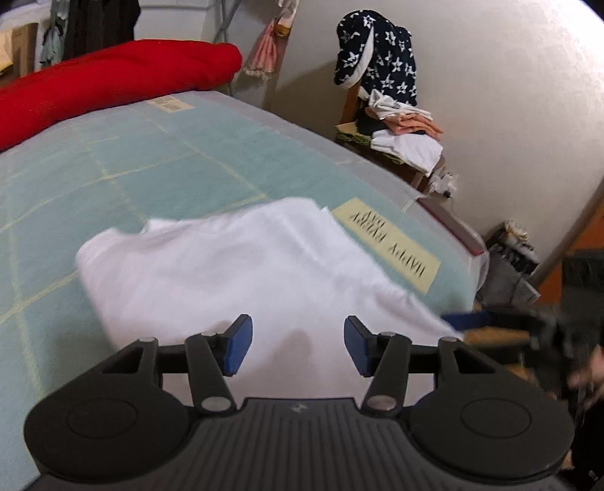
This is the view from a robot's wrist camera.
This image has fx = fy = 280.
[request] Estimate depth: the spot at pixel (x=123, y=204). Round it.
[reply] Maybe 29 centimeters.
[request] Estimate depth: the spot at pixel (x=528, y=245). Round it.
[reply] Maybe 101 centimeters.
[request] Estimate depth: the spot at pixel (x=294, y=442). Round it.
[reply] Maybe 5 centimeters.
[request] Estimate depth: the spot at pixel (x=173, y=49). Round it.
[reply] Maybe 54 centimeters.
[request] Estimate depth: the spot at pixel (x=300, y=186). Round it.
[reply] Maybe 40 centimeters.
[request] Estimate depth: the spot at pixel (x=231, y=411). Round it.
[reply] Maybe 5 centimeters.
